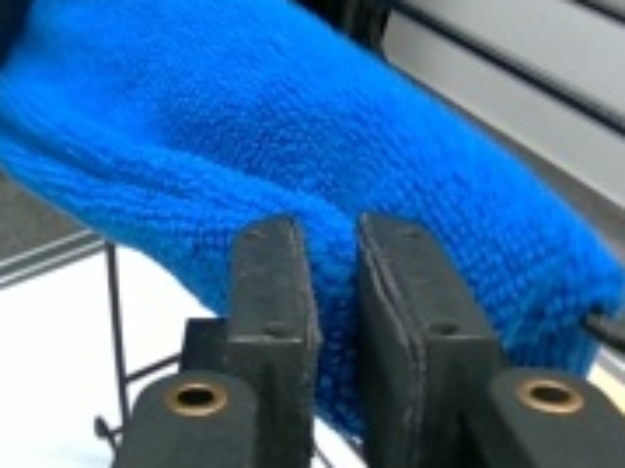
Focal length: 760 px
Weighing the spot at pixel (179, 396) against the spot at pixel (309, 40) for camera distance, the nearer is the spot at pixel (179, 396).
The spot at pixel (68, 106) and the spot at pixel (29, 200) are 142.4 cm apart.
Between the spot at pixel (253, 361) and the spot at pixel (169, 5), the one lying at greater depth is the spot at pixel (169, 5).
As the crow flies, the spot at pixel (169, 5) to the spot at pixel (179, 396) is 11.1 cm.
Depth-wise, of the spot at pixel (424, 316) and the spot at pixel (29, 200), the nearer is the spot at pixel (424, 316).
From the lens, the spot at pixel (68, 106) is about 15.4 cm away.
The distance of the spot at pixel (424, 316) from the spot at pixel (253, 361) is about 1.8 cm.
